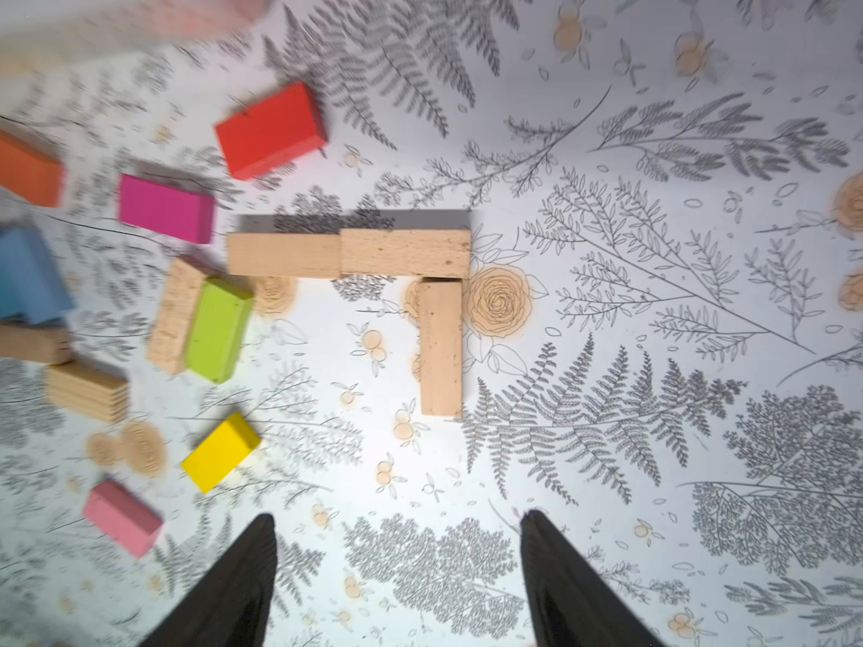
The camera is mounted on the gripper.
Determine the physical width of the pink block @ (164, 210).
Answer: Around 27mm, I'd say.
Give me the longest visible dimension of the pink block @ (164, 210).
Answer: Probably 61mm.
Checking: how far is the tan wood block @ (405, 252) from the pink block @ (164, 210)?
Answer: About 156mm apart.
